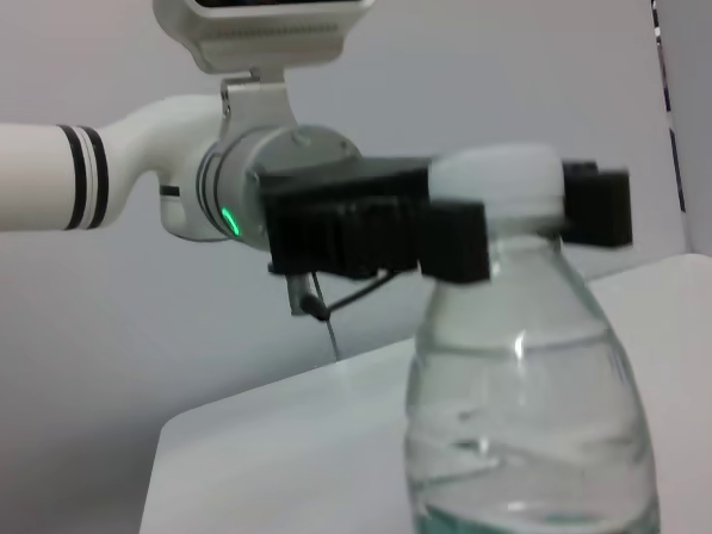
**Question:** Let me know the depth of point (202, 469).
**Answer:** 61.4 cm

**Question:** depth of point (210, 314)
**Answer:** 75.0 cm

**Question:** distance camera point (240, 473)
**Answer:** 59.0 cm

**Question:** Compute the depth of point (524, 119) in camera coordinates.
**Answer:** 74.6 cm

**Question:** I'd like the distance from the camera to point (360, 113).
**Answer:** 72.7 cm

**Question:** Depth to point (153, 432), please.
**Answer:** 76.2 cm

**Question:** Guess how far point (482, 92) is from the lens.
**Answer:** 73.4 cm

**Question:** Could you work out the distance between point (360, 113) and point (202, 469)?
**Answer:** 37.0 cm

